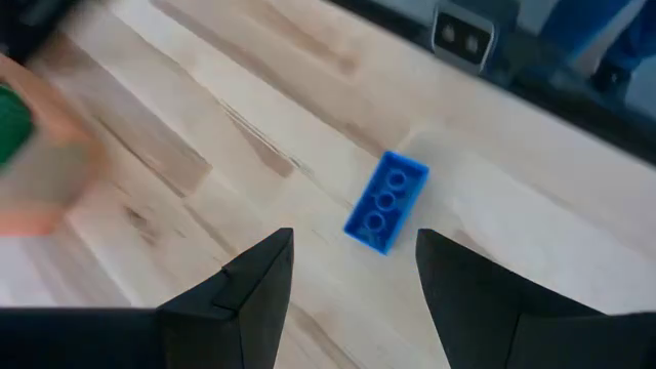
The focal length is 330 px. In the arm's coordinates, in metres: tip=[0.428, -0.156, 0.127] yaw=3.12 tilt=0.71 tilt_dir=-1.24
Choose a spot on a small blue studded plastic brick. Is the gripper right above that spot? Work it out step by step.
Small blue studded plastic brick: pixel (381, 211)
Going straight down, the gripper lands at: (401, 271)
Offset right in the image ≈ -0.009 m
Offset up in the image ≈ 0.038 m
Image right, in the arm's axes = (cos(yaw), sin(yaw)) = (cos(3.12), sin(3.12)) = (-1.000, 0.022)
Image up, in the arm's axes = (-sin(yaw), cos(yaw)) = (-0.022, -1.000)
Move = offset right · image right + offset up · image up = -0.009 · (-1.000, 0.022) + 0.038 · (-0.022, -1.000) = (0.008, -0.038) m
New position = tip + move = (0.428, -0.156) + (0.008, -0.038) = (0.436, -0.194) m
Distance to move = √(0.008² + (-0.038)²) = 0.039 m
Lined up (within 0.02 m)? 0.039 ≥ 0.02, so no
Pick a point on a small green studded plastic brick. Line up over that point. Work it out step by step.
Small green studded plastic brick: pixel (16, 127)
Going straight down, the gripper lands at: (401, 271)
Offset right in the image ≈ -0.349 m
Offset up in the image ≈ 0.138 m
Image right, in the arm's axes = (cos(yaw), sin(yaw)) = (cos(3.12), sin(3.12)) = (-1.000, 0.022)
Image up, in the arm's axes = (-sin(yaw), cos(yaw)) = (-0.022, -1.000)
Move = offset right · image right + offset up · image up = -0.349 · (-1.000, 0.022) + 0.138 · (-0.022, -1.000) = (0.346, -0.146) m
New position = tip + move = (0.428, -0.156) + (0.346, -0.146) = (0.774, -0.302) m
Distance to move = √(0.346² + (-0.146)²) = 0.376 m
Lined up before the move (within 0.02 m)? 0.376 ≥ 0.02, so no
